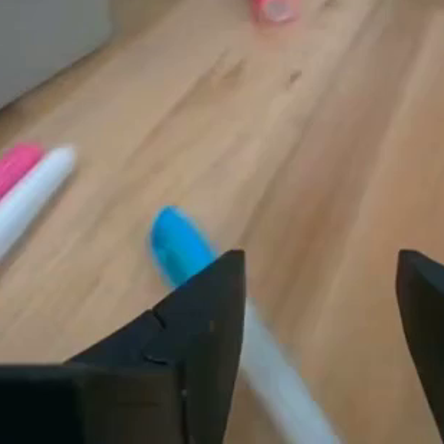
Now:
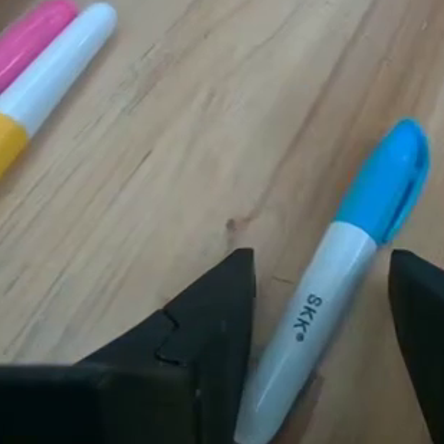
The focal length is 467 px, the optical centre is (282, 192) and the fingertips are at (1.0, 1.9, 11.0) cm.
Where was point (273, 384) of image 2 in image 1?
out of view
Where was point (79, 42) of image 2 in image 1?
[40, 182]
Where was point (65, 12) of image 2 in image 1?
[30, 156]
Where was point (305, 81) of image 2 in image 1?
[243, 204]
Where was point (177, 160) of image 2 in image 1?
[125, 284]
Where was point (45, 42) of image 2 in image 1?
[10, 184]
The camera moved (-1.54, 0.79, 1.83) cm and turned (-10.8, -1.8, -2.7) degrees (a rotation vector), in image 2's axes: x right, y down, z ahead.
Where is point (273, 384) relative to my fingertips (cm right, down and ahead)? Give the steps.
Same point in image 1: out of view, so can't triangulate
Depth ≈ 9.7 cm
Right of the camera = (x − centre x) × depth ÷ focal length = (273 − 282) × 9.7 ÷ 467 = -0.2 cm
Down from the camera = (y − centre y) × depth ÷ focal length = (384 − 192) × 9.7 ÷ 467 = 4.0 cm
Offset = (right, down, depth) − fingertips = (-0.2, 4.0, 9.7) − (1.0, 1.9, 11.0) = (-1.2, 2.1, -1.3) cm
If I closed now, would that point be between the fingertips? maybe
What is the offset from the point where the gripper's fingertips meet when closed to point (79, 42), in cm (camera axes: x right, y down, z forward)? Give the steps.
Same point in image 1: (40, 182)
Lens distortion: small
Corrected for the turn = (40, 182) rotated by (10.8, 1.8, 2.7) degrees = (56, 82)
Parallax in y = 82 − 42 = 40 px
Pixels from centre = 82 − 192 = -110 px
Depth = (focal length × move down − pixels from centre × move ahead) ÷ parallax = (467 × 0.79 − (-110) × 1.83) ÷ 40 = (368.93 − (-201.3)) ÷ 40 = 570.23 ÷ 40 = 14.3 cm
Right of the camera = (x − centre x) × depth ÷ focal length = (79 − 282) × 14.3 ÷ 467 = -6.2 cm
Down from the camera = (y − centre y) × depth ÷ focal length = (42 − 192) × 14.3 ÷ 467 = -4.6 cm
Offset = (right, down, depth) − fingertips = (-6.2, -4.6, 14.3) − (1.0, 1.9, 11.0) = (-7.2, -6.5, 3.3) cm
If I closed now, would that point be between the fingertips? no
